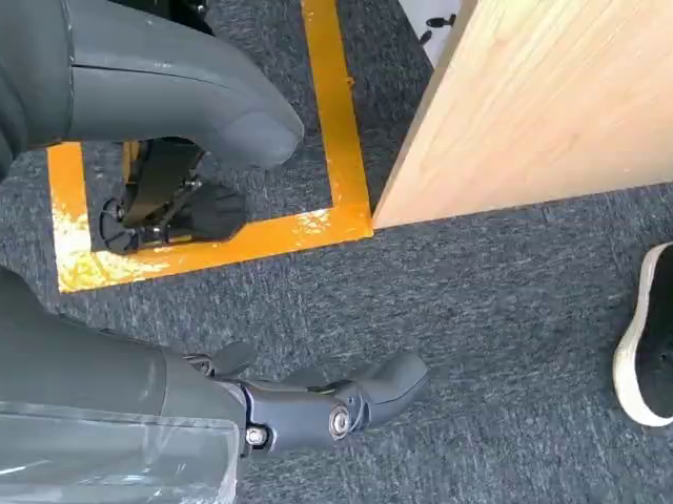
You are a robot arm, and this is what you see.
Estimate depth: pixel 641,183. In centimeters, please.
77.9cm.
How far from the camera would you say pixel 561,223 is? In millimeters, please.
785mm.
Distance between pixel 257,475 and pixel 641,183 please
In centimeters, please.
77.8cm.
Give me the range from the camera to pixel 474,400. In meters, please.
0.726m.
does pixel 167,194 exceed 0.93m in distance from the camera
No.
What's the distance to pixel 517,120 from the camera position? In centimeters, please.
42.2cm.
